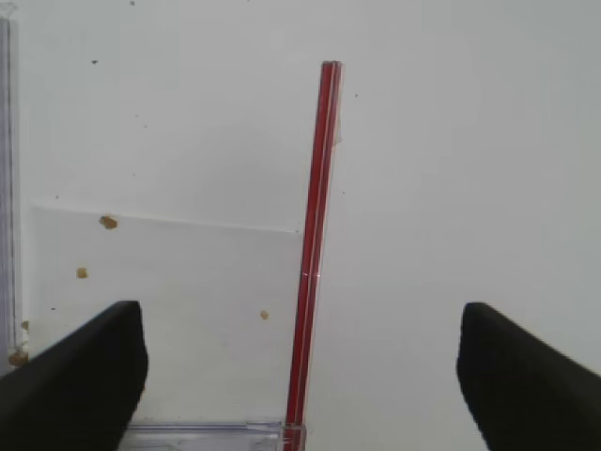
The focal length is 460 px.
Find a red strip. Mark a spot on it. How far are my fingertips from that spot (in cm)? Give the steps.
Where the fingertips would meet: pixel (302, 338), depth ≈ 11.9 cm
Red strip: pixel (331, 69), depth ≈ 24.5 cm
Forward = object depth - fingertip depth = 24.5 - 11.9 = 12.6 cm
Right of the fingertips ≈ 1.5 cm
Down from the fingertips ≈ -10.8 cm
Total distance = sqrt(forward^2 + right^2 + down^2) = sqrt(12.6^2 + 1.5^2 + (-10.8)^2) = 16.7 cm
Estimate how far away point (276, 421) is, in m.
0.284
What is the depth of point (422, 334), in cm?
28.4
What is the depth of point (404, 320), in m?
0.281
